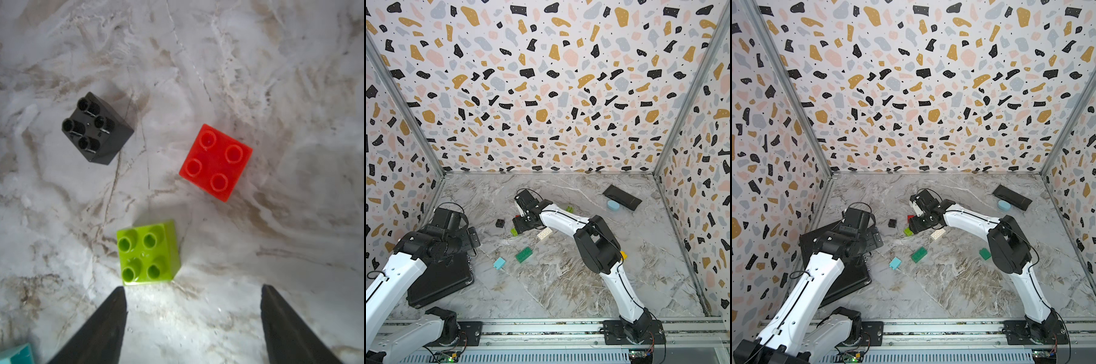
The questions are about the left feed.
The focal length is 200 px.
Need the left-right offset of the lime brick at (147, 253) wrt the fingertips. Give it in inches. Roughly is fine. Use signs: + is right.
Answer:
-1
